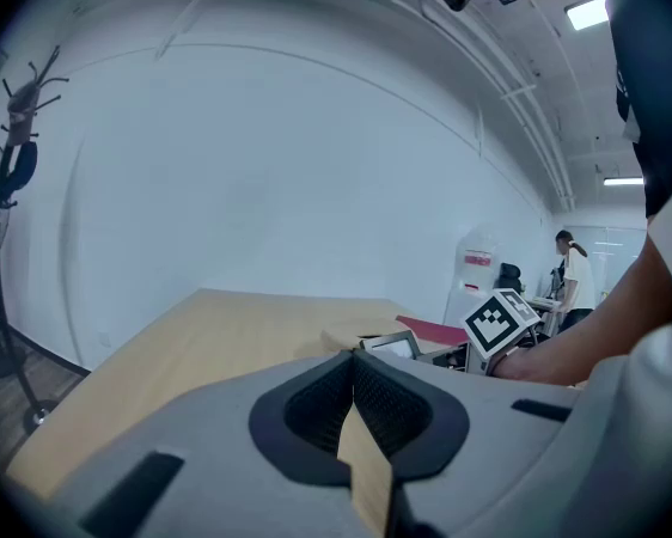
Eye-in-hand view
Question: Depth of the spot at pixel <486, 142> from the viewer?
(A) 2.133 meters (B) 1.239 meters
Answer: B

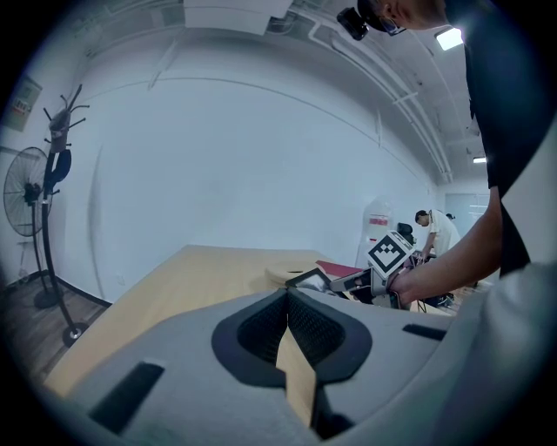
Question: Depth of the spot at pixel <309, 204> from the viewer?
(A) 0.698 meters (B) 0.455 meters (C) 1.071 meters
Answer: C

